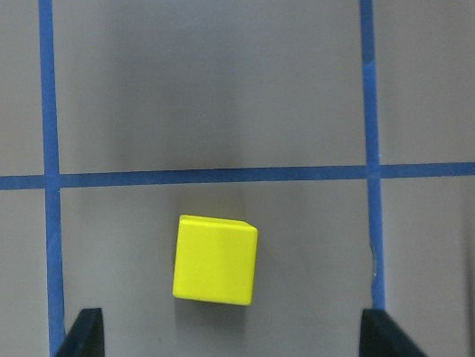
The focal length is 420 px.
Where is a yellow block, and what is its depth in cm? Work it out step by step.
Pixel: (216, 248)
Endpoints: (211, 300), (219, 218)
Apparent size = sqrt((219 - 211)**2 + (300 - 218)**2) = 82 px
True size ~ 5.4 cm
Depth = focal length * true size / apparent size = 420 * 5.4 / 82 = 27.7 cm
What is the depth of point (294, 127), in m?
0.325
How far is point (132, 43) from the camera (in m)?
0.322
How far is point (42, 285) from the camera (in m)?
0.325
